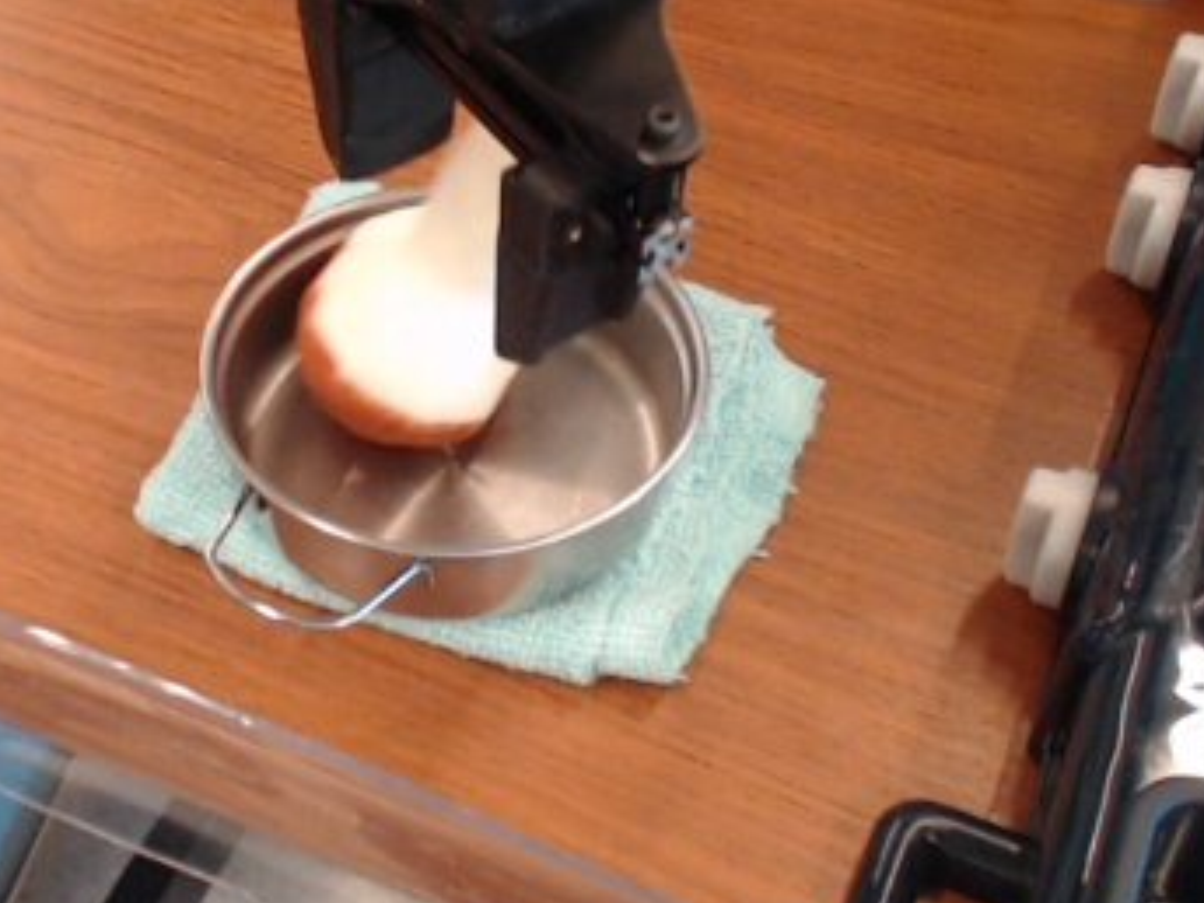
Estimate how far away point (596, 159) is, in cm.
33.4
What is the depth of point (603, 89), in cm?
32.9
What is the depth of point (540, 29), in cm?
33.8
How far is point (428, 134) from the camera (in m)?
0.411
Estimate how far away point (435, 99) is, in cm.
40.6
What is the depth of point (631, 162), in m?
0.336
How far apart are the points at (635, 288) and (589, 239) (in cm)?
3.1
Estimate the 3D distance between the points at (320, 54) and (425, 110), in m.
0.027
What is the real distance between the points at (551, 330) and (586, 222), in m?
0.028
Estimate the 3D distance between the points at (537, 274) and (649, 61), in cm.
4.0
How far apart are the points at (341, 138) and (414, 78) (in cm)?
1.8
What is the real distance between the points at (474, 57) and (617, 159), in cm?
3.9
